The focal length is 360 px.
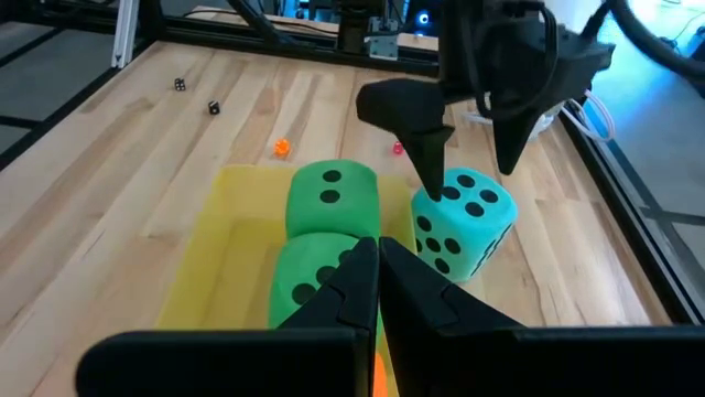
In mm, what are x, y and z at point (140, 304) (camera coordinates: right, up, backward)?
(-181, -93, -312)

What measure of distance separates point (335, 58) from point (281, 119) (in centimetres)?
20.3

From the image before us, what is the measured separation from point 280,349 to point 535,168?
539 mm

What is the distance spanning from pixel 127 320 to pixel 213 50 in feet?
1.704

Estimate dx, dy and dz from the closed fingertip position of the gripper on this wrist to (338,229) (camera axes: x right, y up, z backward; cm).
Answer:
(-1.8, -0.6, -17.3)

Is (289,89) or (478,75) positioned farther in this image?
(289,89)

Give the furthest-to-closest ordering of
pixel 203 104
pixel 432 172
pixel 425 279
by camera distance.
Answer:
pixel 203 104
pixel 432 172
pixel 425 279

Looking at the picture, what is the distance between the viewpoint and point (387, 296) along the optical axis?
89mm

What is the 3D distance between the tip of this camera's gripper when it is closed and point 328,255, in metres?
0.160

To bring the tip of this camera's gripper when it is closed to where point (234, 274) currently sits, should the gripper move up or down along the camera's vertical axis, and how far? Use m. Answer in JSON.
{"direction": "down", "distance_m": 0.053}

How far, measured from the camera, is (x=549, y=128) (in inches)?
22.69

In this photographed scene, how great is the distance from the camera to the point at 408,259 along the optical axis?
88 millimetres

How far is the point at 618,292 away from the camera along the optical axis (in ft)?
1.204

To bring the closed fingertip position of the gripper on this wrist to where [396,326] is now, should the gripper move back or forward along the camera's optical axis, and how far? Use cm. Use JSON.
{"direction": "back", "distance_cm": 2.6}

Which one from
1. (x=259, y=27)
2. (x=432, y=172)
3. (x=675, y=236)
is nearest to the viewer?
(x=432, y=172)

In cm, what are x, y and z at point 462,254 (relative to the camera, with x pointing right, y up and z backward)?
(10.2, -4.9, -31.9)

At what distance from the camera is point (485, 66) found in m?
0.249

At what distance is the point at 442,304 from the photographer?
0.214 ft

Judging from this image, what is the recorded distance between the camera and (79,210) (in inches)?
14.78

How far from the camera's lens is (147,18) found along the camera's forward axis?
631 mm

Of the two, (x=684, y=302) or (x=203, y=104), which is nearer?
(x=684, y=302)

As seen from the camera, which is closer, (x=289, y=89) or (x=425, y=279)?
(x=425, y=279)

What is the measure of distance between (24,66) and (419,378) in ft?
8.936

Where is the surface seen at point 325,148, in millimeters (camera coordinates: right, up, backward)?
(-30, 68, -487)

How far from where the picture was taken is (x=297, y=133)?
1.651 ft

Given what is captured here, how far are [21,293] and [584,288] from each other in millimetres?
530

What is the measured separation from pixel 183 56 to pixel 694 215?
2.402 meters
